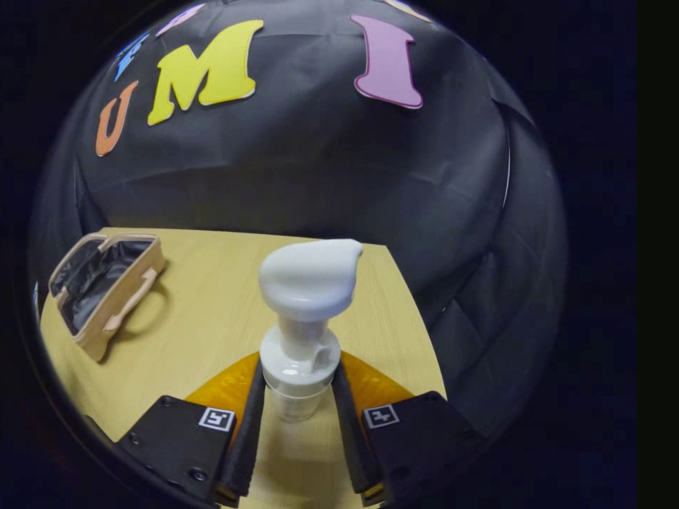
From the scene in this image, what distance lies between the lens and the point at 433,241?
0.712m

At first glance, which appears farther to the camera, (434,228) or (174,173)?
(434,228)

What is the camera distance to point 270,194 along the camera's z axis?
1.863 ft

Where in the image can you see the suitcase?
(102, 289)

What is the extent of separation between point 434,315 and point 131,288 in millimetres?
1087

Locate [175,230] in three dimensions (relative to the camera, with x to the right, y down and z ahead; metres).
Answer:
(-0.461, -0.093, 0.542)

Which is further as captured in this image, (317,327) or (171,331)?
(171,331)

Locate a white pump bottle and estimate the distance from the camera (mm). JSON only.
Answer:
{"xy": [304, 318], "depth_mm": 73}

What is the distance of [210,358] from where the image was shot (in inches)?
9.54

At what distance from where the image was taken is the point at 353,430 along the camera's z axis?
6.1cm

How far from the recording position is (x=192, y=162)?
0.486 metres

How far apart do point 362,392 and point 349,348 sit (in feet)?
0.770

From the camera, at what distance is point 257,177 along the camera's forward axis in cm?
53.4

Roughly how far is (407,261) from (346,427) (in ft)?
2.355

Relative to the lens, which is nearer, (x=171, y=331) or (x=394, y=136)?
(x=171, y=331)

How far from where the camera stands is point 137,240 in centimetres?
35.8

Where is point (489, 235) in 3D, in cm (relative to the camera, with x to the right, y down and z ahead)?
(55.3, -9.1, 72.2)

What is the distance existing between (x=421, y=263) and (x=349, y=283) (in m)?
0.738

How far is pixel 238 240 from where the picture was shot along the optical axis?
0.529 metres
